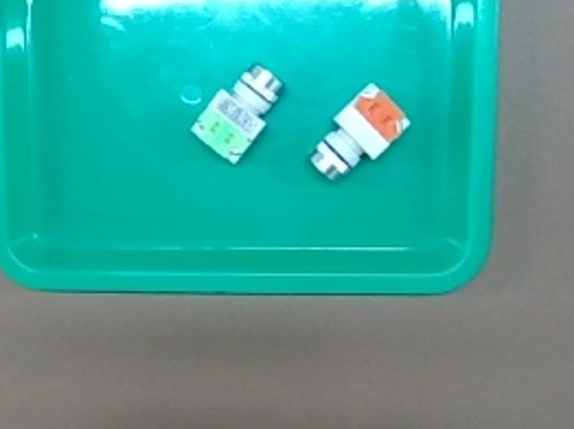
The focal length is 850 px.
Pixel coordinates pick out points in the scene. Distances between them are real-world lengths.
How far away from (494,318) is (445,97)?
15.3 cm

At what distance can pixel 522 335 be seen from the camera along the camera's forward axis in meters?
0.590

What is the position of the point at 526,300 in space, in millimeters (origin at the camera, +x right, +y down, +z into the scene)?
(161, 59, 588)

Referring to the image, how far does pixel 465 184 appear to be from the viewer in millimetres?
557

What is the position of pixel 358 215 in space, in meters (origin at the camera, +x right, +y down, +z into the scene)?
(0.047, 0.001, 0.581)

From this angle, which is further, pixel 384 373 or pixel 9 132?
pixel 384 373

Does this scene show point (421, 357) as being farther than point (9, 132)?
Yes

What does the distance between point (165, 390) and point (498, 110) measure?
297 mm

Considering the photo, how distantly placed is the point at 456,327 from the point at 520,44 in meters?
0.192

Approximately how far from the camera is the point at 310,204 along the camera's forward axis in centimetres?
58.0

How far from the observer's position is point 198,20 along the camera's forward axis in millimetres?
566

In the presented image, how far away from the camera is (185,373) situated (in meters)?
0.593

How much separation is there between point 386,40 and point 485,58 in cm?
6.5

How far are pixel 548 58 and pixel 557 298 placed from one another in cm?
16.0

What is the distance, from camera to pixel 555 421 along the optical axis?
59.7cm

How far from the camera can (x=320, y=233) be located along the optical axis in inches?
22.91

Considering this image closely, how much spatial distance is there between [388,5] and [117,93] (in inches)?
7.45

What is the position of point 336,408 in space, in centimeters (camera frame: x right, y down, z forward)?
(3.4, 13.6, 59.6)

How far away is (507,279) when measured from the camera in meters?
0.586

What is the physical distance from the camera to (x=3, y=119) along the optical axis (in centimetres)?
54.7
